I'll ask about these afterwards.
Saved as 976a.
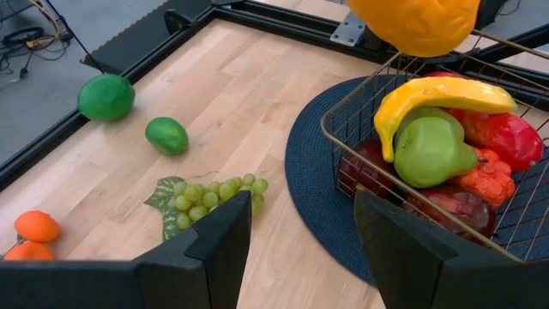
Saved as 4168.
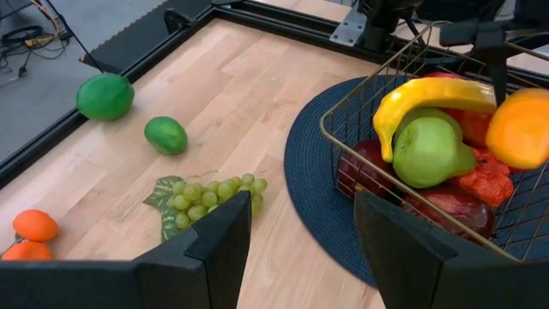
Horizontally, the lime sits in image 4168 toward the left.
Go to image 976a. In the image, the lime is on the left.
